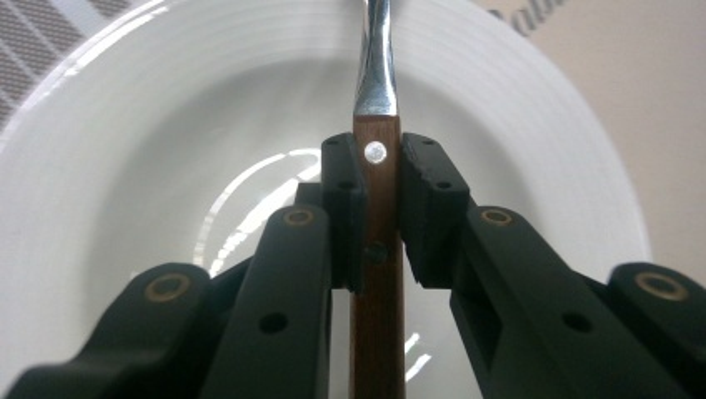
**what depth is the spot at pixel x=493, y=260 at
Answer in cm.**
6.6 cm

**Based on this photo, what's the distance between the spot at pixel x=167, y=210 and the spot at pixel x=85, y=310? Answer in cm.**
3.9 cm

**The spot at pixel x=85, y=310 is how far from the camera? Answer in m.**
0.112 m

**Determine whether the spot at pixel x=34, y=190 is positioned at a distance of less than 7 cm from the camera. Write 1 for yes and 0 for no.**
0

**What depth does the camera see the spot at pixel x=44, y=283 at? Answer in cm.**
10.9 cm

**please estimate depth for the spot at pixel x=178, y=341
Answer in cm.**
5.3 cm

